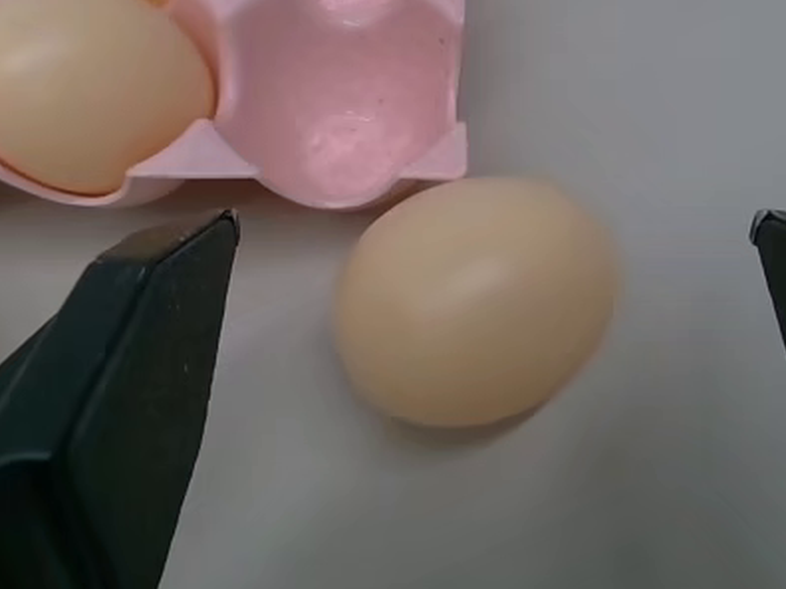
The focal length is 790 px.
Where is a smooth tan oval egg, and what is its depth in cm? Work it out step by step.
Location: (477, 292)
Edge pixels: (336, 302), (614, 302)
Apparent size = 614 − 336 = 278 px
Real size ≈ 4.2 cm
Depth = focal length × real size ÷ apparent size = 790 × 4.2 ÷ 278 = 11.9 cm
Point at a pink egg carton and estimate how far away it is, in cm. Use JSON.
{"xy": [324, 16], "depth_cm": 16.2}
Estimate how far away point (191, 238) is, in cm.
8.6
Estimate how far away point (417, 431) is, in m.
0.12
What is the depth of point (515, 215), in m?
0.12
